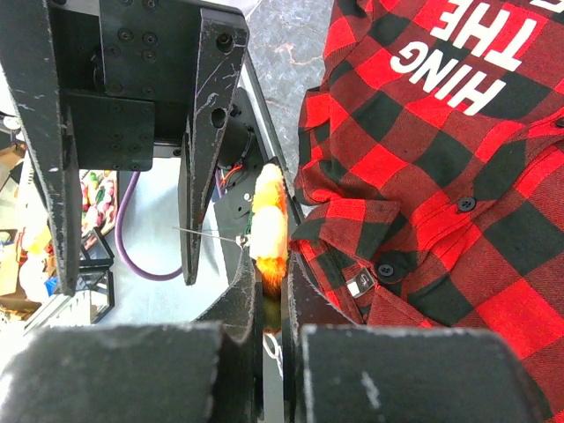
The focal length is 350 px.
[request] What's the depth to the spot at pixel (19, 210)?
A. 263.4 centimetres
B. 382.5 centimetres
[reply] B
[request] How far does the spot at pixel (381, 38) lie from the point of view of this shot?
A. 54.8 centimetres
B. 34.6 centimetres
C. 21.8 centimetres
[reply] B
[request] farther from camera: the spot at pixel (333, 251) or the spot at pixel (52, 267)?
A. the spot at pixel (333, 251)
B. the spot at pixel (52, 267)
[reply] B
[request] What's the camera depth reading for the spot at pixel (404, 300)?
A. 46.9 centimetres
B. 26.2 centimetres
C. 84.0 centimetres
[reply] B
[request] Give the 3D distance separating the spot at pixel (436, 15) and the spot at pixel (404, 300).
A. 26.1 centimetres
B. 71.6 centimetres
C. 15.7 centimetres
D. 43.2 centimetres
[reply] A
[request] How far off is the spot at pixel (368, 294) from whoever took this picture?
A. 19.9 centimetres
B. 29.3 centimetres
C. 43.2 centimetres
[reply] B
